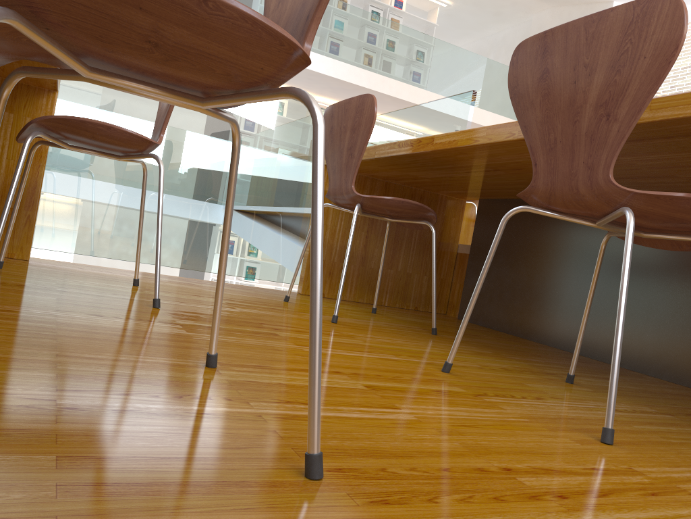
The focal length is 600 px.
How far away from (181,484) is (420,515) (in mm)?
202

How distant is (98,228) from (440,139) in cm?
126

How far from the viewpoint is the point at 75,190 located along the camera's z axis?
211 cm

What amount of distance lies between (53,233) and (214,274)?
6.56 meters

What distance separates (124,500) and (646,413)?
1084 millimetres

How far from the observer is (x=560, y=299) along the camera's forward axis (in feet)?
7.26

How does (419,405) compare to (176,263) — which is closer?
(419,405)

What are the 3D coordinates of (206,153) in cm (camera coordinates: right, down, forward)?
(-54, -41, 233)

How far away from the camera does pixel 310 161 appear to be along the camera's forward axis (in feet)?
8.41

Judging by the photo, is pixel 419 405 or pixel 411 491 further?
pixel 419 405

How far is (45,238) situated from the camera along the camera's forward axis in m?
2.08

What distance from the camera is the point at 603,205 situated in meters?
1.04

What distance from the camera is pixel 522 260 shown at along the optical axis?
242cm

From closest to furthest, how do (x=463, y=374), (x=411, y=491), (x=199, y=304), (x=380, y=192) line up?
(x=411, y=491) → (x=463, y=374) → (x=199, y=304) → (x=380, y=192)

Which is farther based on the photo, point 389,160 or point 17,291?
point 389,160

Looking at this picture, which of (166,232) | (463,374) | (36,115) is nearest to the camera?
(463,374)

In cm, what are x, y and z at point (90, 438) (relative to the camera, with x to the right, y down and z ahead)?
(-24, 17, 55)

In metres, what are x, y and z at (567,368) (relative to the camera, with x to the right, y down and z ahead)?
(0.62, 0.30, 1.67)

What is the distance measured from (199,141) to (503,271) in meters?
1.34

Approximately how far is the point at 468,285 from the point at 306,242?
0.94 m

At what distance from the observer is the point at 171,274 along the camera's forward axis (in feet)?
39.7

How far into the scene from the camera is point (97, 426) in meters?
0.59

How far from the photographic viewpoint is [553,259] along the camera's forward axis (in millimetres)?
2274
